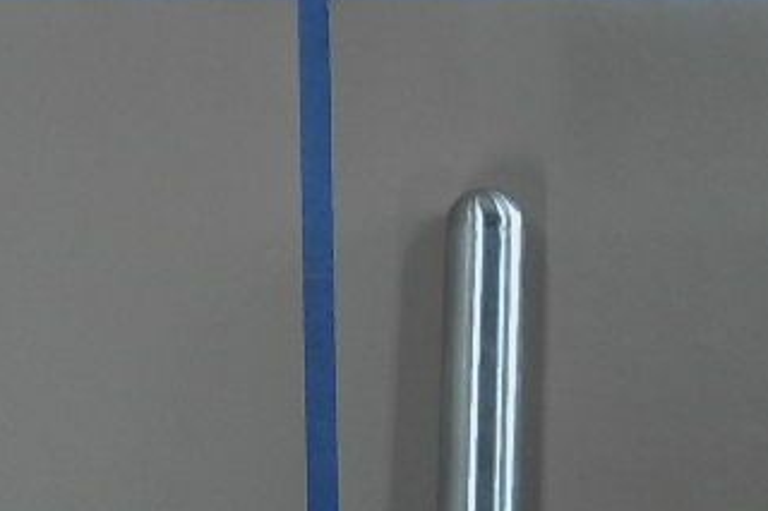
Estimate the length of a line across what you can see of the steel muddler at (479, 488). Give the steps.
True size ~ 2.4 cm
Endpoints: (442, 487), (519, 490)
Apparent size = sqrt((519 - 442)**2 + (490 - 487)**2) = 77 px
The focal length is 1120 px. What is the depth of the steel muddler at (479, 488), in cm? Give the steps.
Depth = focal length * true size / apparent size = 1120 * 2.4 / 77 = 34.9 cm
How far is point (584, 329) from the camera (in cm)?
35.6
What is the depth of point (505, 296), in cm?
34.2
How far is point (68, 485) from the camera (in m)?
0.34
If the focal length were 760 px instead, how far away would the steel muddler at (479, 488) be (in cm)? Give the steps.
Depth = focal length * true size / apparent size = 760 * 2.4 / 77 = 23.7 cm
